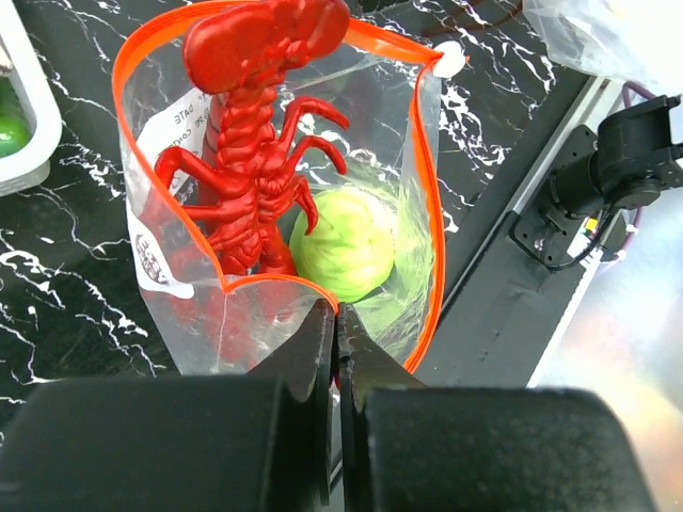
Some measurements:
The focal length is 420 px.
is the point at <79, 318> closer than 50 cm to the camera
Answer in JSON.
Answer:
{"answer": true}
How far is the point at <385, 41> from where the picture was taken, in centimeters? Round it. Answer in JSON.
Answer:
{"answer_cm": 20}
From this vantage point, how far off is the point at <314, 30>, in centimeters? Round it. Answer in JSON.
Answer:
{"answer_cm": 16}
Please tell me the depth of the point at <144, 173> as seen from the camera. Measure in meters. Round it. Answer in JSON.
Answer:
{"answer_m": 0.16}
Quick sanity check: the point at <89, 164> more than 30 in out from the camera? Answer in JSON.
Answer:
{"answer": false}
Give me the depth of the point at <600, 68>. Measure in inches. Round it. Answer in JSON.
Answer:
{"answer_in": 19}
